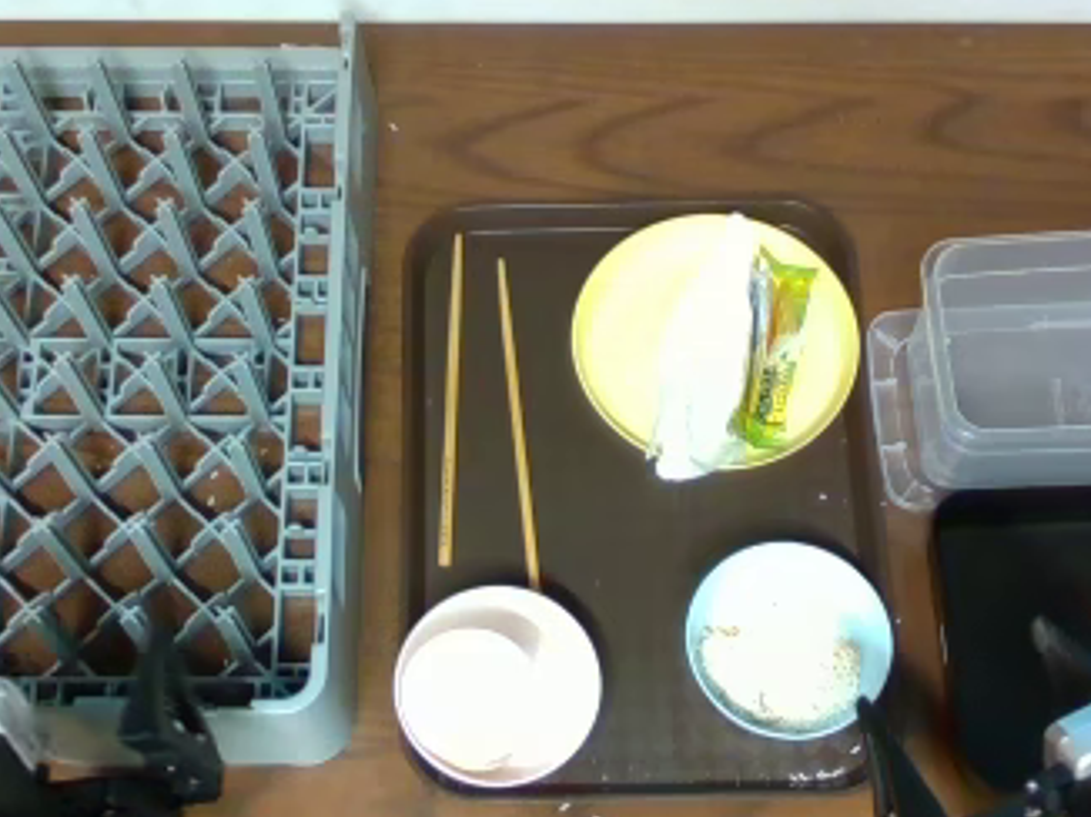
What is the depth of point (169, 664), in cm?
72.4
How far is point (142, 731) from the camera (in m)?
0.681
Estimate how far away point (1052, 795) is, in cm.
68.4
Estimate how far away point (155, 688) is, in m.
0.700
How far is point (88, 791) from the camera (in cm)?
67.7
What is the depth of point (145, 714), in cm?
68.8
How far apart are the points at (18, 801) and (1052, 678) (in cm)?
49.7
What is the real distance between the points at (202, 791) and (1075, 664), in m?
0.419
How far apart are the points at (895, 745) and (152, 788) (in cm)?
34.9
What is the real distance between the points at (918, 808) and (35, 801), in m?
0.395
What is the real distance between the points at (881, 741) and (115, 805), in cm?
35.2
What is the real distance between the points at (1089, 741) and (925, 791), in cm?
11.3
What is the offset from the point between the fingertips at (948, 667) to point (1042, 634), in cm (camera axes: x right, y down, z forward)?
4.6, -1.6, 0.0
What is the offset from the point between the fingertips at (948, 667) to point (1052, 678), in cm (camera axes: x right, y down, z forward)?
5.4, 0.6, 0.8
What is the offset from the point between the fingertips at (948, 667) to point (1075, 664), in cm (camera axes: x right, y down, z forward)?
5.5, -0.3, -1.9
